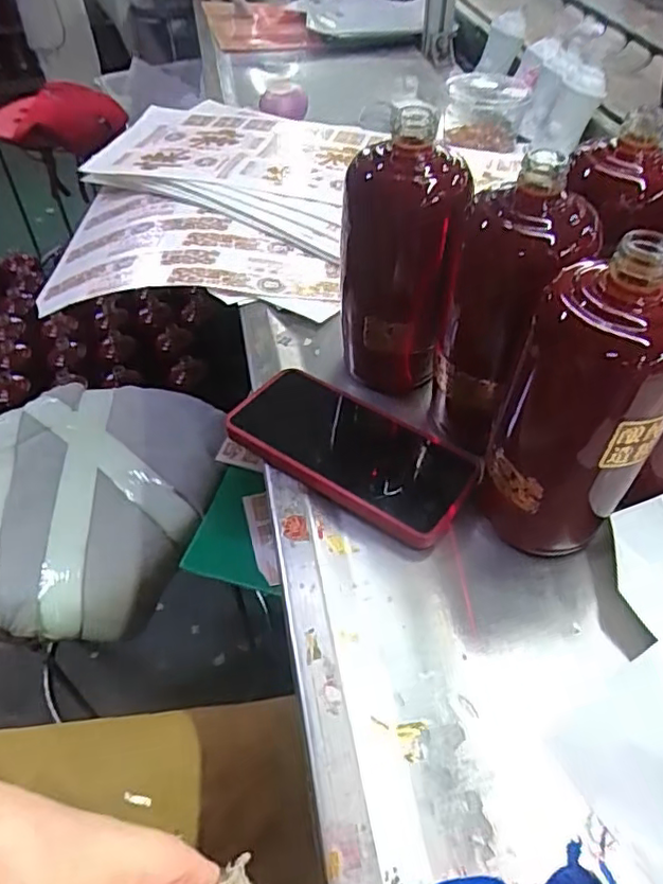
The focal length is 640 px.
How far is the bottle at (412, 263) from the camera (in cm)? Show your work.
Endpoints: (429, 104), (365, 386)
Real size: about 20.1 cm
Apparent size = sqrt((429 - 365)^2 + (386 - 104)^2) = 289 px
Distance from the camera = focal length * real size / apparent size = 640 * 20.1 / 289 = 44.5 cm
